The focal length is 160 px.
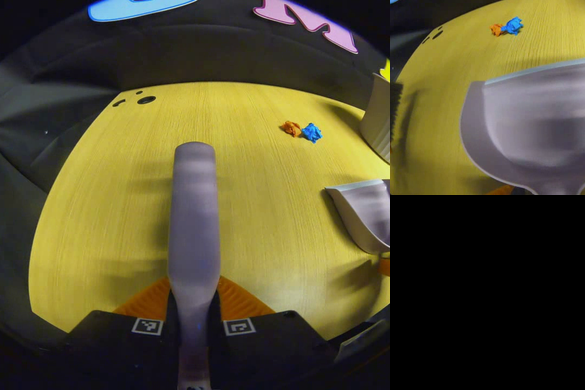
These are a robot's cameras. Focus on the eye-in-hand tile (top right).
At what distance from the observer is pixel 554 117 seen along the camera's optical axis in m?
0.152

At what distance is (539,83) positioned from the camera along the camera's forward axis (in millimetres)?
174

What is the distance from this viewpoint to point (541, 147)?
0.471ft

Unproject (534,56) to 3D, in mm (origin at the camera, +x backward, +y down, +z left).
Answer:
(-228, -74, -68)

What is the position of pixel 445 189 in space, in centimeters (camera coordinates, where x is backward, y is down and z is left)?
(-19.8, 14.7, 8.4)

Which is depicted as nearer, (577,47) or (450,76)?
(577,47)

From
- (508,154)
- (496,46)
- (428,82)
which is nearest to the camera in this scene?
(508,154)

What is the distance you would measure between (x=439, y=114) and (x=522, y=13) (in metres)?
0.321

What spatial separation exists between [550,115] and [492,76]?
0.415ft

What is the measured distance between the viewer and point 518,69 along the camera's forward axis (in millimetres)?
229

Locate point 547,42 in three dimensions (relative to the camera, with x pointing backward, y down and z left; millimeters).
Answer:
(-232, -107, -91)

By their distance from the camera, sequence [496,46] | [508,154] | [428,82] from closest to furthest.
[508,154], [496,46], [428,82]

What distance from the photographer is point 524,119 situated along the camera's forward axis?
0.556ft

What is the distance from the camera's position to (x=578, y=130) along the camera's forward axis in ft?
0.429

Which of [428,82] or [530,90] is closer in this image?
[530,90]

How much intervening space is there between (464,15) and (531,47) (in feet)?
1.539

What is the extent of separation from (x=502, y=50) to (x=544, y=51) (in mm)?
82

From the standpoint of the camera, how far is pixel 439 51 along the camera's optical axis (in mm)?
444

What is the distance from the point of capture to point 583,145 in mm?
120

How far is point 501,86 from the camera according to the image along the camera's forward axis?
0.660 ft

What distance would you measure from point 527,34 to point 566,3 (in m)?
0.176

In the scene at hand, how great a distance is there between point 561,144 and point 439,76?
31.1cm

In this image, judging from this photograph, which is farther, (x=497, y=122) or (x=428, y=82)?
(x=428, y=82)
